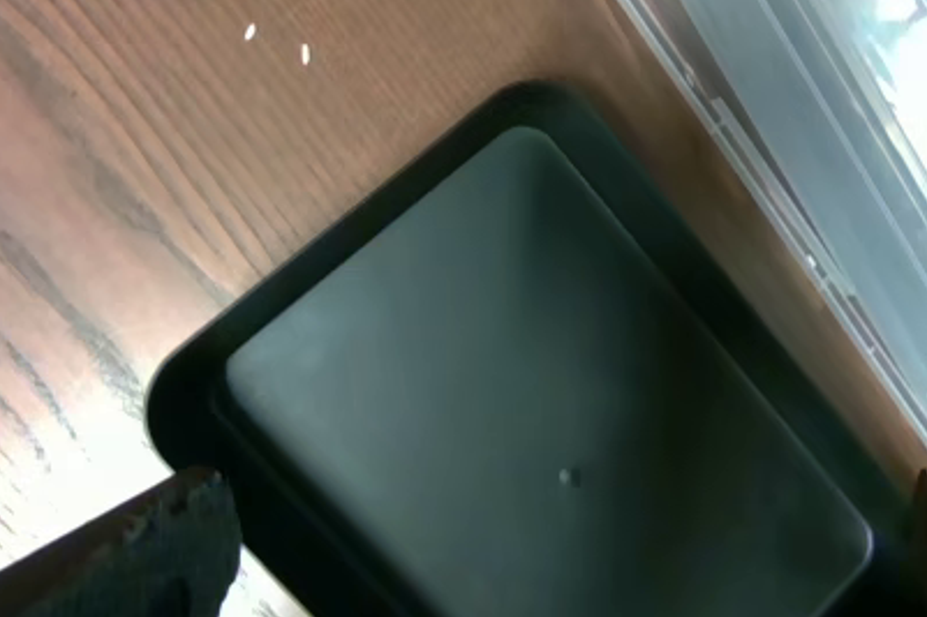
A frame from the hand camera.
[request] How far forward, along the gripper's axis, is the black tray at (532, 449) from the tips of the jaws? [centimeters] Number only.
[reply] 16.4
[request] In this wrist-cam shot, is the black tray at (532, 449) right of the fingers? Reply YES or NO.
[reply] NO
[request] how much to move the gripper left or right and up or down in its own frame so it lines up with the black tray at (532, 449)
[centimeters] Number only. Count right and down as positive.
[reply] [-1.5, 13.7]
